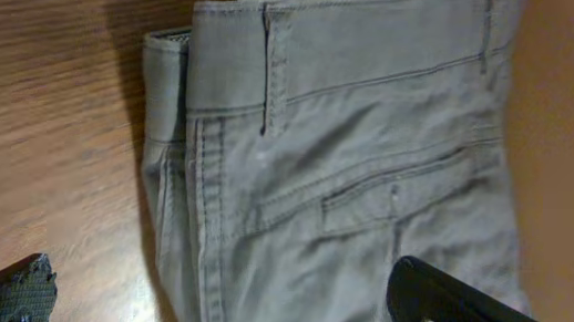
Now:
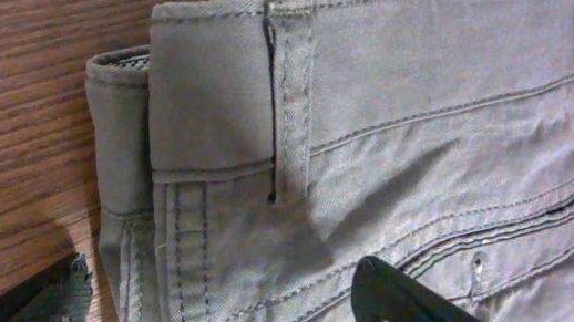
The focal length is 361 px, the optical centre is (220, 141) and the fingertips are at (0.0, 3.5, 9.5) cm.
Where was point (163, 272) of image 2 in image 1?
[192, 180]
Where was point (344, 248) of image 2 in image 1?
[305, 172]
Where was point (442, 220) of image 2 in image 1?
[370, 161]
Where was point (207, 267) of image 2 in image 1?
[222, 175]
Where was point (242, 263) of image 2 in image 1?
[242, 175]
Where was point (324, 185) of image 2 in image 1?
[294, 126]
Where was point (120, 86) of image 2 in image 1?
[169, 53]
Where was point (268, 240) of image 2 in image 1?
[259, 161]
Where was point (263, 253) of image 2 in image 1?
[255, 170]
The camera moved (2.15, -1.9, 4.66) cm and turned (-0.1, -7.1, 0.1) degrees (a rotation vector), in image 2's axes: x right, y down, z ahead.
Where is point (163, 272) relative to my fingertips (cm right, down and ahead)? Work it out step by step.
Match in image 1: (192, 180)
Lens distortion: small
Without the rotation = (192, 180) rotated by (0.1, 7.1, -0.1) degrees = (237, 179)
Parallax in y = 179 - 272 = -93 px
Pixels from centre = 179 - 141 = 38 px
Depth = (focal length * move down - pixels from centre * move ahead) / parallax = (361 * (-1.9) - 38 * 4.66) / (-93) = (-685.9 - 177.08) / (-93) = -862.98 / (-93) = 9.3 cm
Right of the camera = (x - centre x) * depth / focal length = (163 - 220) * 9.3 / 361 = -1.5 cm
Down from the camera = (y - centre y) * depth / focal length = (272 - 141) * 9.3 / 361 = 3.4 cm
Offset = (right, down, depth) - fingertips = (-1.5, 3.4, 9.3) - (0.0, 3.5, 9.5) = (-1.5, -0.1, -0.2) cm
Between the fingers? yes
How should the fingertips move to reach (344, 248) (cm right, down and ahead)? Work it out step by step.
Match in image 1: (305, 172)
Lens distortion: small
Without the rotation = (305, 172) rotated by (0.1, 7.1, -0.1) degrees = (354, 172)
Parallax in y = 172 - 248 = -76 px
Pixels from centre = 172 - 141 = 31 px
Depth = (focal length * move down - pixels from centre * move ahead) / parallax = (361 * (-1.9) - 31 * 4.66) / (-76) = (-685.9 - 144.46) / (-76) = -830.36 / (-76) = 10.9 cm
Right of the camera = (x - centre x) * depth / focal length = (344 - 220) * 10.9 / 361 = 3.7 cm
Down from the camera = (y - centre y) * depth / focal length = (248 - 141) * 10.9 / 361 = 3.2 cm
Offset = (right, down, depth) - fingertips = (3.7, 3.2, 10.9) - (0.0, 3.5, 9.5) = (3.7, -0.3, 1.4) cm
Between the fingers? maybe
